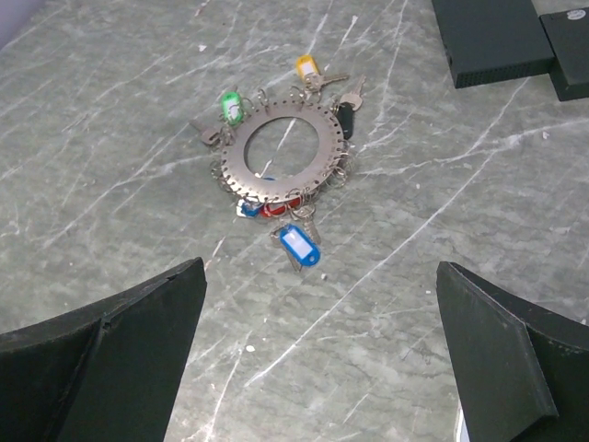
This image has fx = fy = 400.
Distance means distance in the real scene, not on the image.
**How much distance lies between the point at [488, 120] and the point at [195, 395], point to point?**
roughly 0.40 m

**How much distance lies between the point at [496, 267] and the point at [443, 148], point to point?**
roughly 0.13 m

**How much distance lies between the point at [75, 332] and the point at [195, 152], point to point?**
roughly 0.42 m

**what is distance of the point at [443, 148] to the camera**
roughly 0.40 m

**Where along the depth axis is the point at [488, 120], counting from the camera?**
roughly 0.40 m

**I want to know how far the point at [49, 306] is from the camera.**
roughly 0.45 m

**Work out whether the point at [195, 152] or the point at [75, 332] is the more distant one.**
the point at [195, 152]

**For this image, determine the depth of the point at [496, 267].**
roughly 0.35 m

